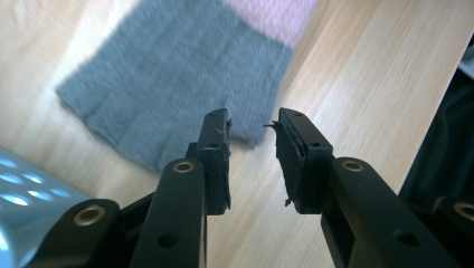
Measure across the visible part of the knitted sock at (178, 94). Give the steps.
True size ≈ 12.1 cm
Edges: (121, 153), (247, 24)
Size in pixels = sqrt((247 - 121)^2 + (153 - 24)^2) = 180 px
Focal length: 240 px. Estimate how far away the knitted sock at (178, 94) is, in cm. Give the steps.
Distance from the camera = focal length * true size / size in pixels = 240 * 12.1 / 180 = 16.1 cm
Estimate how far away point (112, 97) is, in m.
0.147
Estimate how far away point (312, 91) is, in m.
0.174
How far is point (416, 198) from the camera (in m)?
0.176
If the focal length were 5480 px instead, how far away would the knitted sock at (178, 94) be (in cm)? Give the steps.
Distance from the camera = focal length * true size / size in pixels = 5480 * 12.1 / 180 = 368.4 cm
